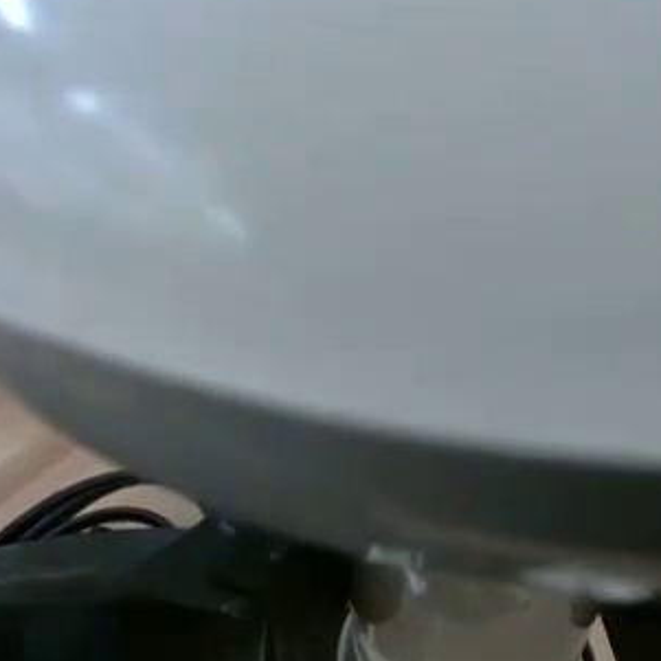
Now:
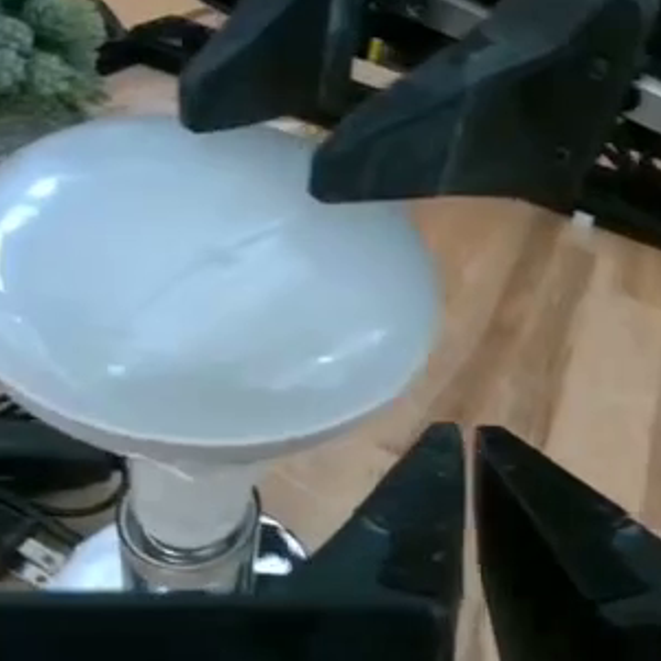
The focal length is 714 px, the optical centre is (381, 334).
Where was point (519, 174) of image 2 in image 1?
moved
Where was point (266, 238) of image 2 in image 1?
moved
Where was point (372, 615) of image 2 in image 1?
on the gripper
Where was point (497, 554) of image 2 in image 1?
on the gripper
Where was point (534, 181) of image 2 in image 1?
moved
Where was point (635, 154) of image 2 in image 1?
moved
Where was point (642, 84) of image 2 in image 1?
out of view
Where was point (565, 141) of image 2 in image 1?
moved
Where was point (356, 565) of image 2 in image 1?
on the gripper
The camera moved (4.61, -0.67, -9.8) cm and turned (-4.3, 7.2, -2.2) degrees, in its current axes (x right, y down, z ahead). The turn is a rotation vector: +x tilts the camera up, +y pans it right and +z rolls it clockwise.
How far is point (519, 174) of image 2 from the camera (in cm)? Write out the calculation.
Match in image 1: it moved, so can't triangulate
Estimated depth ≈ 16.9 cm
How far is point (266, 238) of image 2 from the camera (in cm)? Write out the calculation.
Match in image 1: it moved, so can't triangulate
Estimated depth ≈ 14.7 cm
